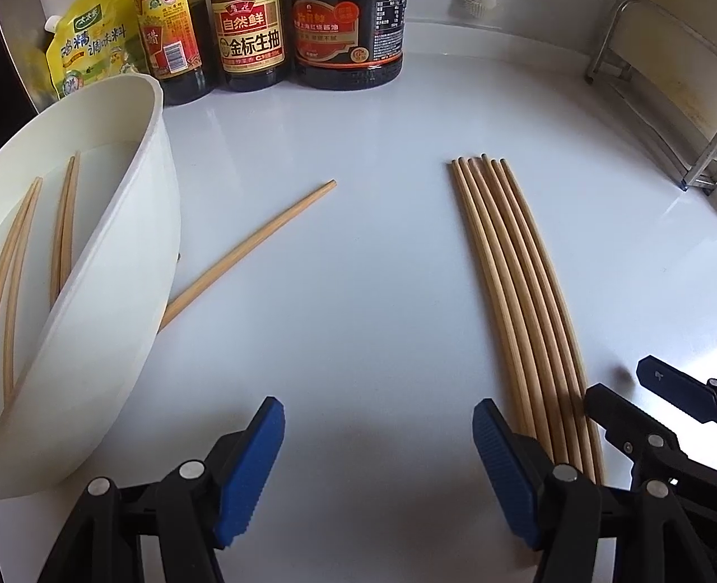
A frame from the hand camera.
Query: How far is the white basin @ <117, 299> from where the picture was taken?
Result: 10.4 cm.
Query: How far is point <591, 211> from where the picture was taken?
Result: 20.3 cm.
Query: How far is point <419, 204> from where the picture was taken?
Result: 19.8 cm.
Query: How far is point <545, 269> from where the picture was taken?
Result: 17.3 cm.
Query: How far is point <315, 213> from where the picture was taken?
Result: 19.4 cm.
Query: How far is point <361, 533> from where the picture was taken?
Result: 11.5 cm.
